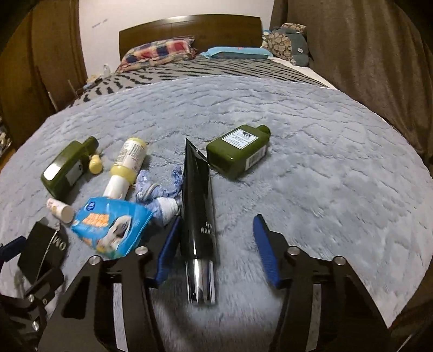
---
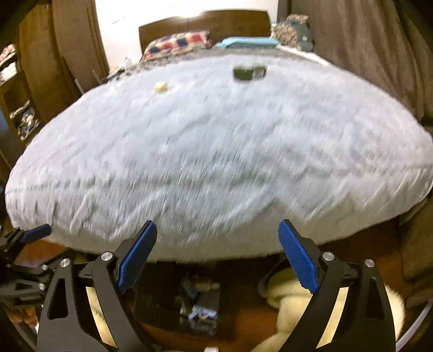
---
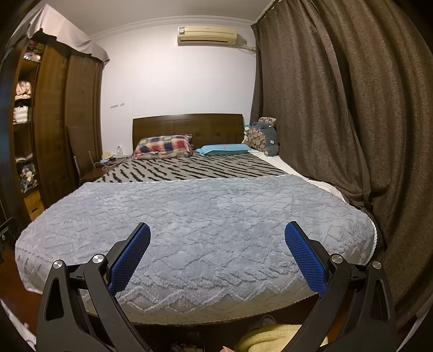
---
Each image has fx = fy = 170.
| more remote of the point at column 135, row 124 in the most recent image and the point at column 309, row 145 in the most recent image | point at column 135, row 124 in the most recent image |
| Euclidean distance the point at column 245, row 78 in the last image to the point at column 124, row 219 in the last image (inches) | 90 |
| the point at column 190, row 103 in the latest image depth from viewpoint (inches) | 81 |
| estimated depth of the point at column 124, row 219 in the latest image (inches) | 21 |
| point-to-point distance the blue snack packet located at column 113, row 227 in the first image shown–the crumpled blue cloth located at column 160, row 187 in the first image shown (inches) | 2 |
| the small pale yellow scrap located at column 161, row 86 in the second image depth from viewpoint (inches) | 13 |
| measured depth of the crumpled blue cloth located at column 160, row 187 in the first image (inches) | 5 |
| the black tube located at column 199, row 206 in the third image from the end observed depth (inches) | 5 |
